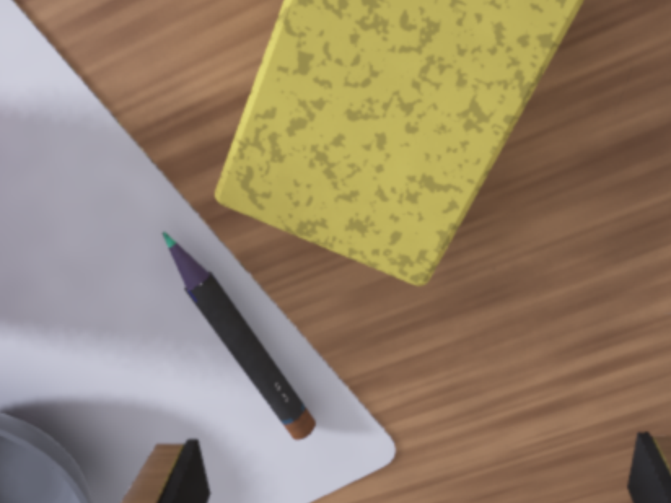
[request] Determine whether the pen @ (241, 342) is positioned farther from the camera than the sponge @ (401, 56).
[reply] yes
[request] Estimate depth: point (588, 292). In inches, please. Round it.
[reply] 9 in
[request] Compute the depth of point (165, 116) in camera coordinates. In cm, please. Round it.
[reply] 21 cm
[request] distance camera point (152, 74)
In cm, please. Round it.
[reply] 20 cm
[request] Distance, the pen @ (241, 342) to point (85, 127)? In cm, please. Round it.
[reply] 9 cm
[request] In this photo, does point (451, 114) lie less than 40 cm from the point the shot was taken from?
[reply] yes
